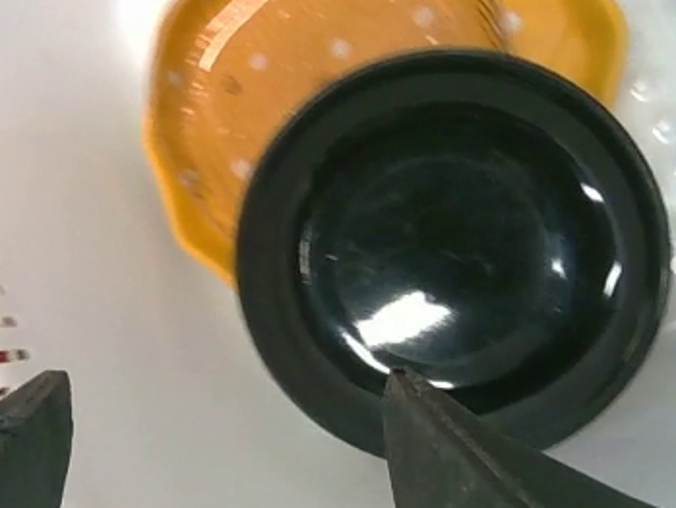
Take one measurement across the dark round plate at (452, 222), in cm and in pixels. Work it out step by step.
Physical size ≈ 14.4 cm
Opposite edges: (238, 260), (667, 240)
Size in pixels = sqrt((667 - 238)^2 + (260 - 240)^2) = 429 px
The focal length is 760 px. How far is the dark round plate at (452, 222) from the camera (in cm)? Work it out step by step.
Depth = focal length * physical size / size in pixels = 760 * 14.4 / 429 = 25.5 cm
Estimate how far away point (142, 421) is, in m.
0.273
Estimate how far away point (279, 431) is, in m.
0.333
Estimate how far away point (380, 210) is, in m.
0.285
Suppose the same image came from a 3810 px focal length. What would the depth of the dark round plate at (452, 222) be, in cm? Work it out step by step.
Depth = focal length * physical size / size in pixels = 3810 * 14.4 / 429 = 127.9 cm
